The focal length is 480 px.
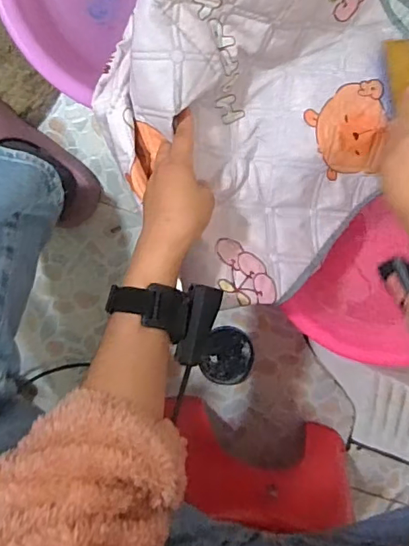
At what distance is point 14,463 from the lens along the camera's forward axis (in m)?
0.35

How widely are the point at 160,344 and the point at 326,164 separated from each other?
298mm

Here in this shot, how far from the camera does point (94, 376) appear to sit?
0.40 metres

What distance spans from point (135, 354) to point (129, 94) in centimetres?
26.6

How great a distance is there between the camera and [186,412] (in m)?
0.74

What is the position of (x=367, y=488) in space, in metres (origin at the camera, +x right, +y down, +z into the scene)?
(0.254, 0.312, 0.824)

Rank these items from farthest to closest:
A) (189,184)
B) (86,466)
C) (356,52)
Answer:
(356,52), (189,184), (86,466)

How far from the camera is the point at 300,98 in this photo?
536 mm

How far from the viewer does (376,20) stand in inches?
20.48

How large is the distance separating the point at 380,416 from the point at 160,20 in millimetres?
668

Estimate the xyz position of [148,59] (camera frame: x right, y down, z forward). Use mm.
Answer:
(-55, -213, 447)

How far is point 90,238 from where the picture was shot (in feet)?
2.36

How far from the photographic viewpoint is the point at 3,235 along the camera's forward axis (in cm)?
50.3

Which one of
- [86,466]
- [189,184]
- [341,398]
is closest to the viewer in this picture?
[86,466]

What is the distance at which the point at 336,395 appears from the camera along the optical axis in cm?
78.4

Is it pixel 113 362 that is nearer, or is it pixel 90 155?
pixel 113 362

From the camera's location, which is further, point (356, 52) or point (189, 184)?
point (356, 52)

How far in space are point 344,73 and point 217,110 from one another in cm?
16.3

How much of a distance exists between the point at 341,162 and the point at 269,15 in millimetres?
195

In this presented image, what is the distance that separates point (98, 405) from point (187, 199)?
181mm

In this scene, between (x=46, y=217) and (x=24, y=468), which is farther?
(x=46, y=217)

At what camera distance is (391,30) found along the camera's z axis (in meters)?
0.53

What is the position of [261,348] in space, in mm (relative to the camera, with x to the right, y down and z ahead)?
(88, 100, 764)
